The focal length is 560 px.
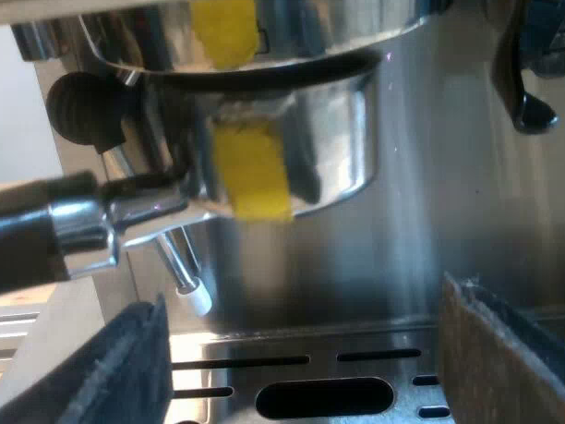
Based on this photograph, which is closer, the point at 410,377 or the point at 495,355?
the point at 495,355

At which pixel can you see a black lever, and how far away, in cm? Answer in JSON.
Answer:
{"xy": [523, 99], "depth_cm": 14.2}

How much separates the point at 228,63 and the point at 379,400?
161 millimetres

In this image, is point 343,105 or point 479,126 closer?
point 343,105

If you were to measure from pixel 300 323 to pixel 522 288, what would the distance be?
10.1cm

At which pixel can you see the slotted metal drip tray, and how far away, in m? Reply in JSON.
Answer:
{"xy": [330, 394], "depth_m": 0.229}

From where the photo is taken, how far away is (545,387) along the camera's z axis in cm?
7.5

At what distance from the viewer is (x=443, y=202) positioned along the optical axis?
0.236 m

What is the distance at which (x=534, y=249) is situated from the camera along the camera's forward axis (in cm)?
24.4

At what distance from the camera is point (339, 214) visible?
0.785 feet

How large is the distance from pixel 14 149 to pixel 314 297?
64.9cm

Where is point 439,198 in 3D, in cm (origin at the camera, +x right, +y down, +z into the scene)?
(6.6, -0.6, 23.5)

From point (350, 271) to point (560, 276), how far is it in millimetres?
92

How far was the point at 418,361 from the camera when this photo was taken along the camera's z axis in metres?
0.234

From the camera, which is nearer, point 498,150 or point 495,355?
point 495,355

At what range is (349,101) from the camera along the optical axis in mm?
132

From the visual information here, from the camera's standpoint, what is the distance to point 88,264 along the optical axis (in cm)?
14.7

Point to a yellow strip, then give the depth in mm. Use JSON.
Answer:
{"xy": [251, 177], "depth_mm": 142}

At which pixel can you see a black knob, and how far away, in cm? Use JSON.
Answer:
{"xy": [80, 108], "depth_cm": 20.5}

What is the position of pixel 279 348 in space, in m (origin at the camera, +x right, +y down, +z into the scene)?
(-0.001, 0.061, 0.252)

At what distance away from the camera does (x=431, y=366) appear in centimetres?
23.1
